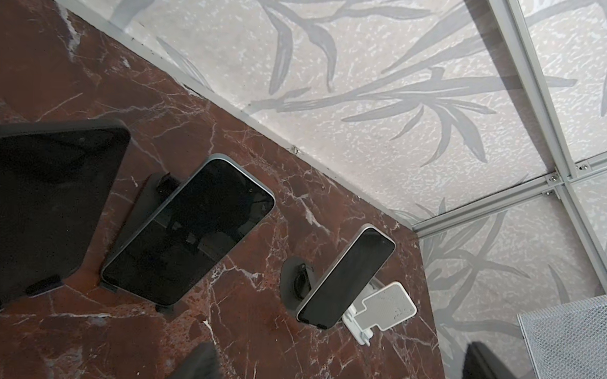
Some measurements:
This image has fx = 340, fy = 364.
Input: Looking from the camera, how much further away is the spot at pixel (408, 168) than the black phone at pixel (34, 222), in cm?
Output: It's 50.4 centimetres farther away.
